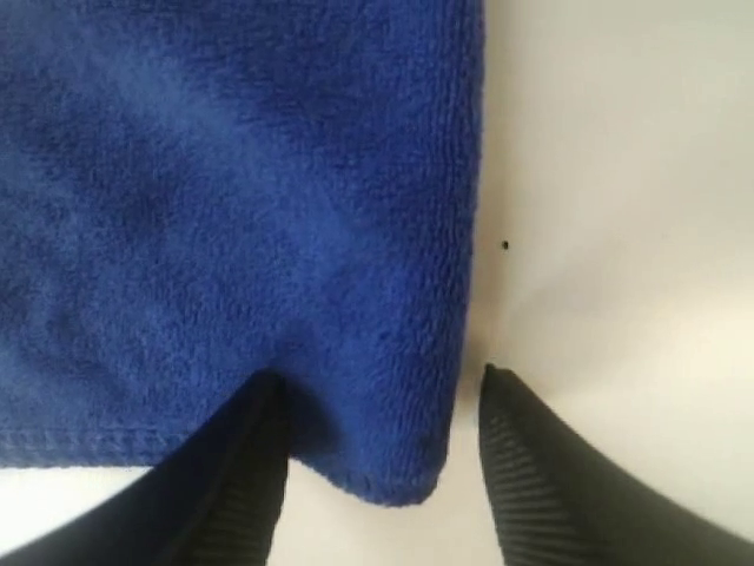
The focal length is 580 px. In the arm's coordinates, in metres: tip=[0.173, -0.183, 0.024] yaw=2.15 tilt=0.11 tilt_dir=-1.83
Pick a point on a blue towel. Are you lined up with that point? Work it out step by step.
Blue towel: pixel (239, 177)
Where the gripper would land: (382, 411)
Offset right in the picture ≈ -0.029 m
Offset up in the picture ≈ 0.047 m
Picture right, in the arm's axes = (cos(yaw), sin(yaw)) = (cos(2.15), sin(2.15)) = (-0.547, 0.837)
Picture up, in the arm's axes = (-sin(yaw), cos(yaw)) = (-0.837, -0.547)
Move = offset right × picture right + offset up × picture up = -0.029 × (-0.547, 0.837) + 0.047 × (-0.837, -0.547) = (-0.023, -0.050) m
Goal = tip + move = (0.173, -0.183) + (-0.023, -0.050) = (0.150, -0.233) m
Distance to move = √((-0.023)² + (-0.050)²) = 0.055 m
Lined up (within 0.02 m)? 0.055 ≥ 0.02, so no
